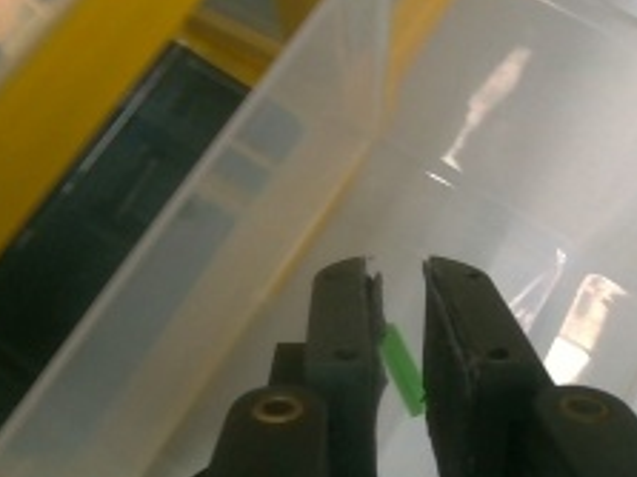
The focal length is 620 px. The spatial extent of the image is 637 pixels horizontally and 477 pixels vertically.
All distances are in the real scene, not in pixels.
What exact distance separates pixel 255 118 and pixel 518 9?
0.151 m

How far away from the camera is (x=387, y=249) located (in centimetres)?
19.4

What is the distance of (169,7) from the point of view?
0.092 meters

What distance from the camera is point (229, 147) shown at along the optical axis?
0.335 ft

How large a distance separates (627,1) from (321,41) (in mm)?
159

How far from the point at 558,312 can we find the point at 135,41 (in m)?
0.146

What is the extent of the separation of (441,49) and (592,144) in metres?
0.060

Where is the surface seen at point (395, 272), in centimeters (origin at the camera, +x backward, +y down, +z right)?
(-19.2, 1.1, 2.4)

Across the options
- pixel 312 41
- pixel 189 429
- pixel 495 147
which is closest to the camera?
pixel 312 41

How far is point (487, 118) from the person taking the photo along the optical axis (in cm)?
20.6

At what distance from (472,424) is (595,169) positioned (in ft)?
0.503

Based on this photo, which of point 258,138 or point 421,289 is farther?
point 421,289

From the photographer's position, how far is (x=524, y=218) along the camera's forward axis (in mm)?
195

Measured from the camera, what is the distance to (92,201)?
19.3 cm

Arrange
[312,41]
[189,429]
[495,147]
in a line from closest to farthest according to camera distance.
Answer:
1. [312,41]
2. [189,429]
3. [495,147]

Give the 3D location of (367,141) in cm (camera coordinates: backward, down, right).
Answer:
(-19.1, -3.0, 1.5)

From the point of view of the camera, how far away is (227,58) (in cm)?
18.8

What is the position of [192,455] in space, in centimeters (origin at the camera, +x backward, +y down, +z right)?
(-17.8, 6.3, -3.6)

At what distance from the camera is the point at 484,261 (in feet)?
0.627

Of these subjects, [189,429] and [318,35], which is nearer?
[318,35]

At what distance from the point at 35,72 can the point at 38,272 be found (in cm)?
11.8

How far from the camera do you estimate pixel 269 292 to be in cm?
18.5
